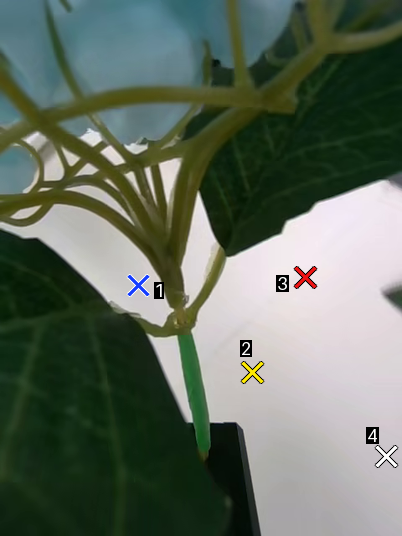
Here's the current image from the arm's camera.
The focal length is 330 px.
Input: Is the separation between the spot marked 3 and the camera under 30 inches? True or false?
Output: true
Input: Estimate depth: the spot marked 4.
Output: 12.4 inches
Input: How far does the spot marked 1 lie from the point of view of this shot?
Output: 18.1 inches
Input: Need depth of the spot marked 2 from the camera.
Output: 14.9 inches
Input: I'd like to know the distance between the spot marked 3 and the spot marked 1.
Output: 8.7 inches
